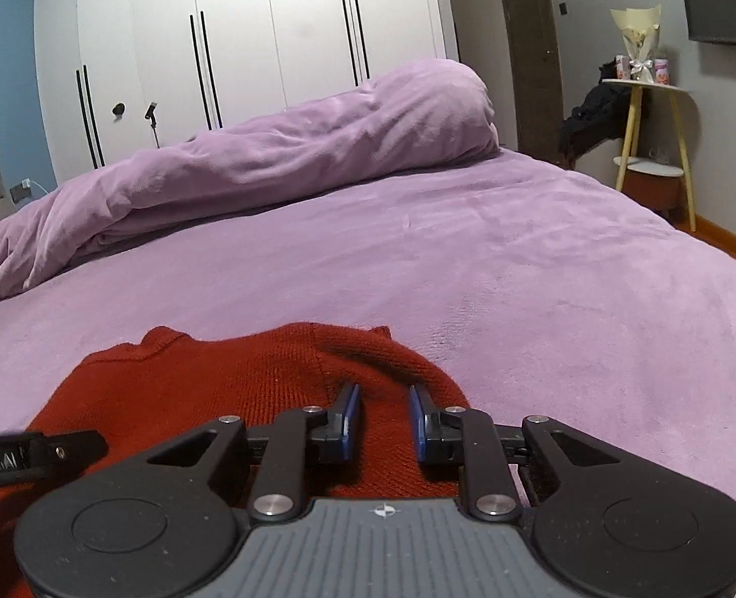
From the lens, the spot at [398, 55] is about 5 feet away.
The real-world distance between the spot at [593, 160] and the spot at [414, 255] is approximately 6 feet.
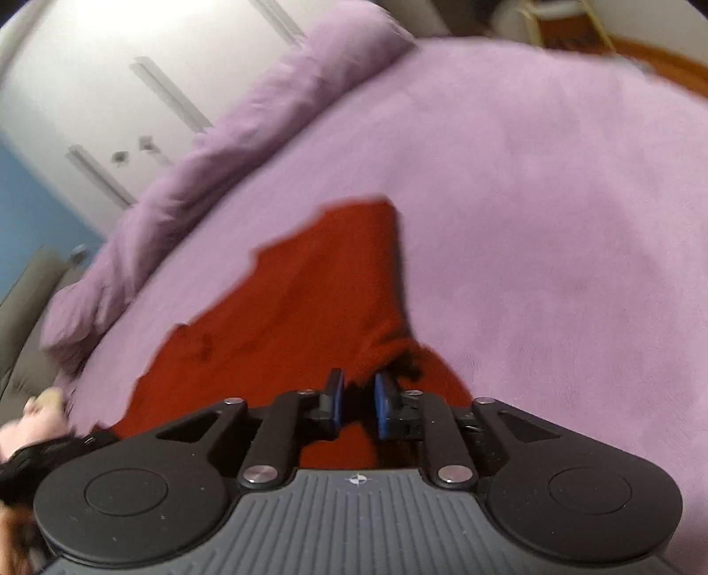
From the lens, the spot at [217, 42] is about 4 feet away.
The real-world distance between the spot at [479, 123] and the spot at [116, 258] is approximately 3 feet.
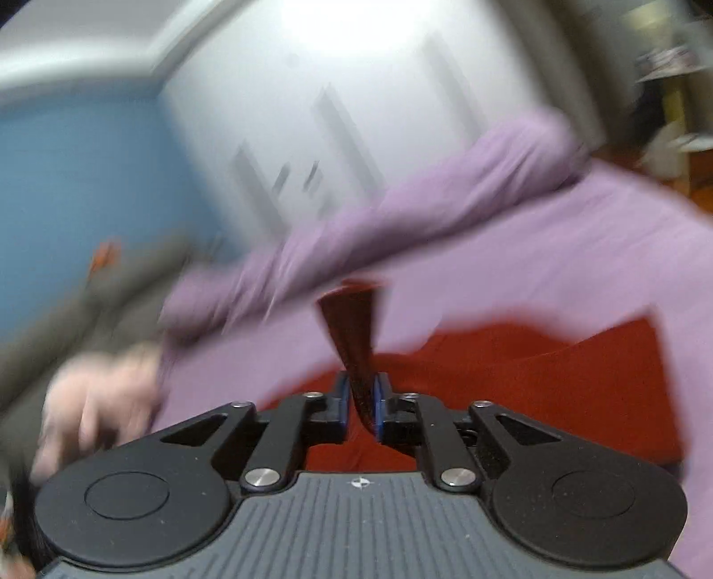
From the lens, the spot at [345, 146] is about 7 feet away.
The real-world distance between the spot at [345, 146] and the spot at [140, 362] is approximately 6 feet.
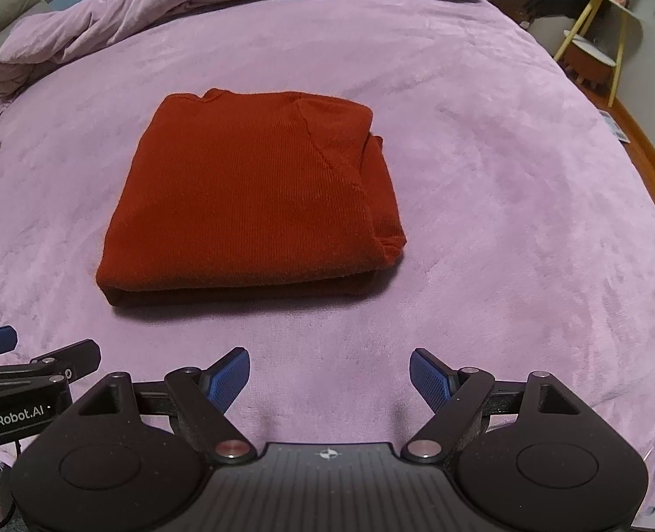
From the lens, the spot at [566, 175] is about 1 foot away.
The real-world distance between the spot at [108, 358] and the spot at [566, 59] is approximately 8 feet.
